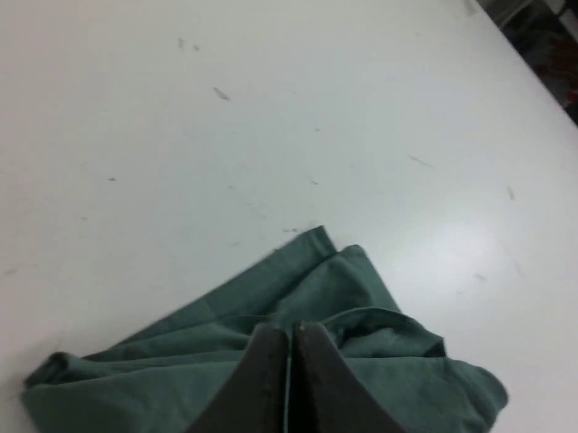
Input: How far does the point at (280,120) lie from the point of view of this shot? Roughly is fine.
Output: Estimated at 62cm.
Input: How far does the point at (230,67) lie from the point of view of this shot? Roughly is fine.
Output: Estimated at 62cm.
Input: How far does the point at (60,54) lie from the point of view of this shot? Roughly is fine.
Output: Estimated at 53cm.
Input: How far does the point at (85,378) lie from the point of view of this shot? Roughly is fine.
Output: Estimated at 39cm.
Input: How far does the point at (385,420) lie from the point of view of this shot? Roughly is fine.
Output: Estimated at 8cm.
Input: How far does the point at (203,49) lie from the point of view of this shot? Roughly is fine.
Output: Estimated at 61cm.
